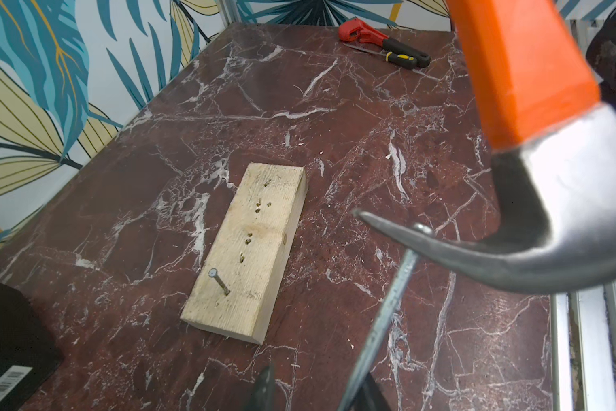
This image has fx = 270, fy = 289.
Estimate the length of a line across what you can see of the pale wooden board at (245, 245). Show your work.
Real span ≈ 20.1 cm
Edge pixels: (220, 333), (270, 164)
Span in pixels = sqrt((270 - 220)^2 + (333 - 164)^2) = 176 px
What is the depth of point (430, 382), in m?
0.25
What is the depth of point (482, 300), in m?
0.28
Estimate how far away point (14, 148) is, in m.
0.43
